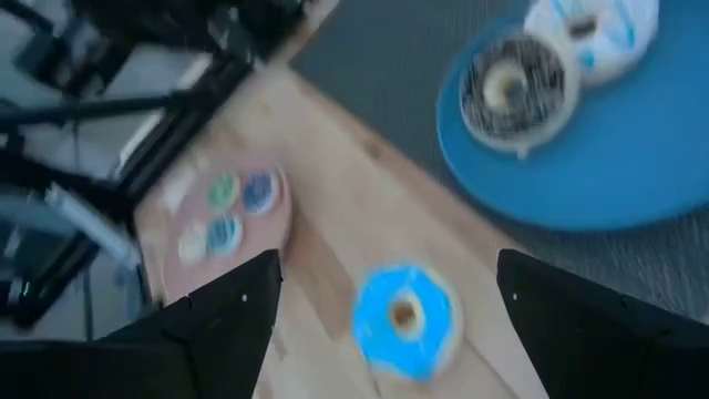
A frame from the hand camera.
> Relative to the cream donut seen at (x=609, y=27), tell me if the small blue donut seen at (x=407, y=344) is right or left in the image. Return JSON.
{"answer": "left"}
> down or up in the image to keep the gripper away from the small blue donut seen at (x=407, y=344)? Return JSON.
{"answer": "up"}
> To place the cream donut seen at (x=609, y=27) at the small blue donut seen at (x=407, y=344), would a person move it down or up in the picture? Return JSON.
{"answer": "down"}
